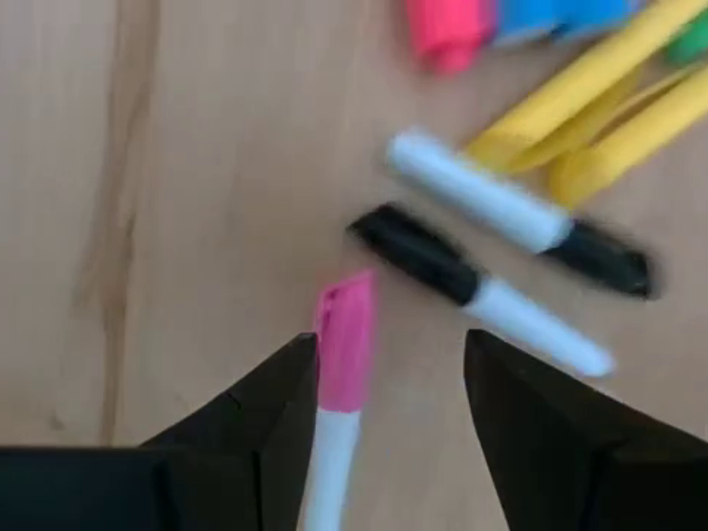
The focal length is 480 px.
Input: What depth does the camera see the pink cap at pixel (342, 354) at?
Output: 13.2 cm
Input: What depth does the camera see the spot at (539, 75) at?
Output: 13.1 cm
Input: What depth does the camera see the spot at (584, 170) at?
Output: 13.0 cm
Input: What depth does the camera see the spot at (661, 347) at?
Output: 15.4 cm
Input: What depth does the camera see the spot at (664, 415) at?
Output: 15.9 cm
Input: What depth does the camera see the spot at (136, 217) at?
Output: 12.0 cm
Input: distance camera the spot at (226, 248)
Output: 12.5 cm
